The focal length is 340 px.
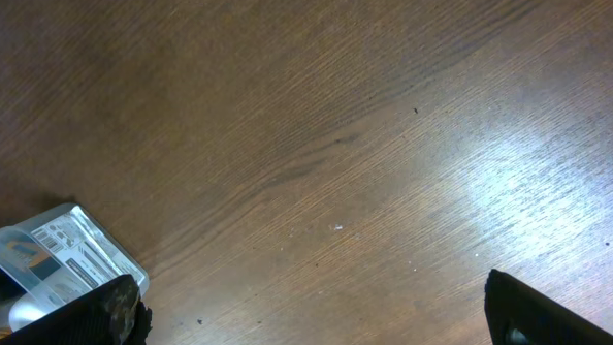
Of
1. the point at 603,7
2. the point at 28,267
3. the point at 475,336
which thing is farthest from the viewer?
the point at 475,336

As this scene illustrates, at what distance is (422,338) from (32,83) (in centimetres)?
43.6

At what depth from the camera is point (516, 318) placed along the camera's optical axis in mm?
77

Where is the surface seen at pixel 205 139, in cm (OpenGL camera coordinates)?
(-8.8, 2.8, -29.0)

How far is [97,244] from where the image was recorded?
292mm

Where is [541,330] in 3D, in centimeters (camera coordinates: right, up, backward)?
(4.8, -3.2, -6.9)

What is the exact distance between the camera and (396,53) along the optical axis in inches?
10.58

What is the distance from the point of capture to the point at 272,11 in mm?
261

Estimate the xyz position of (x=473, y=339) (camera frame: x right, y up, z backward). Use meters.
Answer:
(0.171, -0.171, -0.345)

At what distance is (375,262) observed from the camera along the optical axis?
32.1 cm

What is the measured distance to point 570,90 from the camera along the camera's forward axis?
275 mm

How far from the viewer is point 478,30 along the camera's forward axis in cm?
26.3

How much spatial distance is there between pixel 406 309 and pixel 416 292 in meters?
0.021

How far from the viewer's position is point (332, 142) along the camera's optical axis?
28.9cm

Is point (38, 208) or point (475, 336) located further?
point (475, 336)

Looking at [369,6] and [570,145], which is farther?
[570,145]

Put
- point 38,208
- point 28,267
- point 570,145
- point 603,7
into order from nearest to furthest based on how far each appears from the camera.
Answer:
1. point 28,267
2. point 603,7
3. point 570,145
4. point 38,208

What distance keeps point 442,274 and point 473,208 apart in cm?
7.1

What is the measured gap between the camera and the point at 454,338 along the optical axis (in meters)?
0.345

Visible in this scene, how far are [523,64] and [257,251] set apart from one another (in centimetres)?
27.9

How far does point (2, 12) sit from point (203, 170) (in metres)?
0.203

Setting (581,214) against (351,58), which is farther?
(581,214)

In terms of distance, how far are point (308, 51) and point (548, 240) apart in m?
0.278
